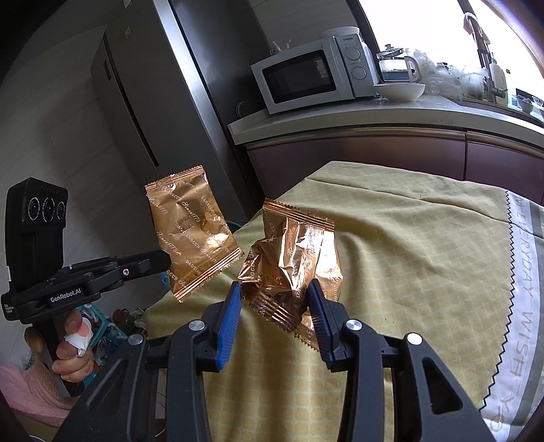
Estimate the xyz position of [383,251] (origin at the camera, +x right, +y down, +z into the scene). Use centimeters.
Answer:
(11.7, 1.7, 20.0)

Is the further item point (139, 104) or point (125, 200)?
point (125, 200)

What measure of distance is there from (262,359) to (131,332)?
1522 mm

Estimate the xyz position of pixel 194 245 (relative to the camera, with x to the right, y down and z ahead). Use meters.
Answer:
(-0.070, 0.008, 0.178)

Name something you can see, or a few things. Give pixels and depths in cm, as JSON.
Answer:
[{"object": "crumpled wrapper", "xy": [296, 255], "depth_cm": 13.7}]

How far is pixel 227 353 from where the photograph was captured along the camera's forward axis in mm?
76

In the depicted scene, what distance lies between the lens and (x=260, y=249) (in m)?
0.145

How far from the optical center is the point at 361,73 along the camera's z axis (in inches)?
19.37

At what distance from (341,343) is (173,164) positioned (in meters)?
0.995

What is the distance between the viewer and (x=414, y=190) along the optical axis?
258 millimetres

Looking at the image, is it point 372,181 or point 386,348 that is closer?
point 386,348

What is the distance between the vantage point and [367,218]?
235 millimetres

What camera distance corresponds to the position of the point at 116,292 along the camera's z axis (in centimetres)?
118.0

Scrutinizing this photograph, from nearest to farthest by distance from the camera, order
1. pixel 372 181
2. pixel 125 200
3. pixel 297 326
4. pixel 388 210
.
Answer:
pixel 297 326 < pixel 388 210 < pixel 372 181 < pixel 125 200

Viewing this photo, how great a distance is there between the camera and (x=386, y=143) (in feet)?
1.493

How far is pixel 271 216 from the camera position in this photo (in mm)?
169

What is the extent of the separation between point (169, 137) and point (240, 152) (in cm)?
33.0

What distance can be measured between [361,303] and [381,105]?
0.535 metres
